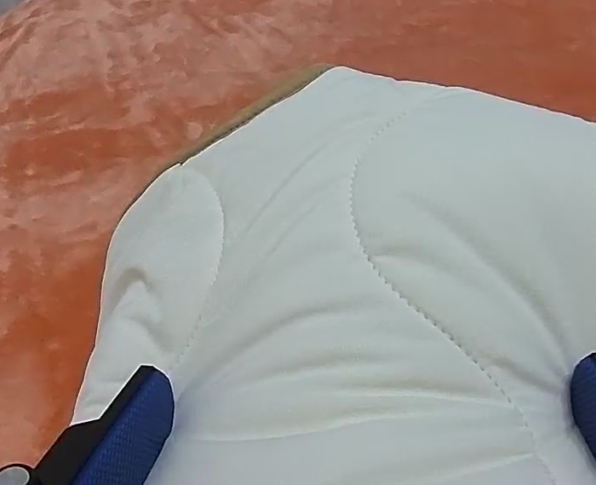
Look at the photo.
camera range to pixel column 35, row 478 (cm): 7
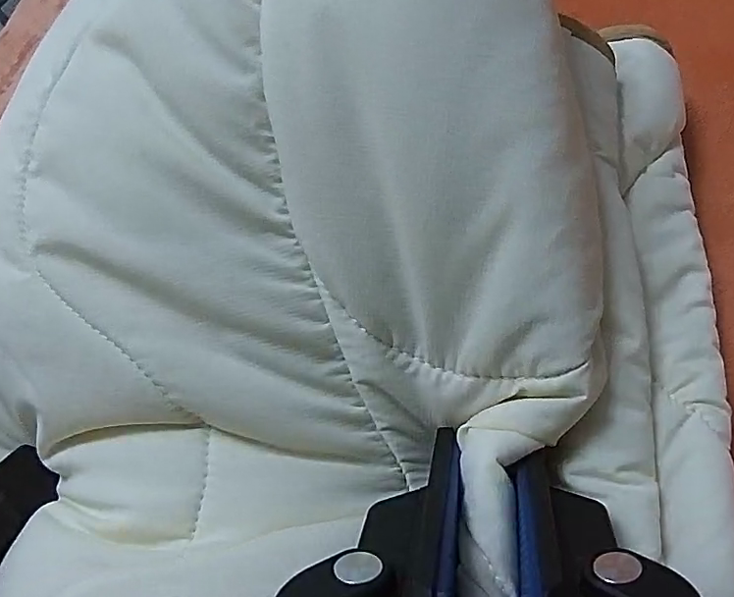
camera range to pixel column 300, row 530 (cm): 11
